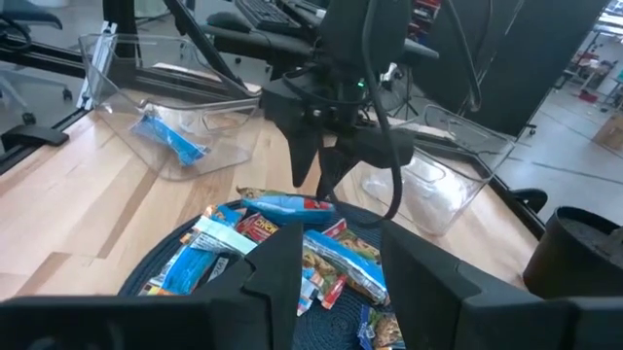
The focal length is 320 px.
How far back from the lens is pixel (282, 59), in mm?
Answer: Approximately 949 mm.
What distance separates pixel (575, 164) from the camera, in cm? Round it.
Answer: Approximately 387 cm.
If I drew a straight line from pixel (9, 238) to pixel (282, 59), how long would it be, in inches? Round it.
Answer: Approximately 32 in.
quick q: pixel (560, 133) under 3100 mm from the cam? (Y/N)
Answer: N.
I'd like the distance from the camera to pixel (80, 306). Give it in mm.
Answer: Approximately 35 mm.
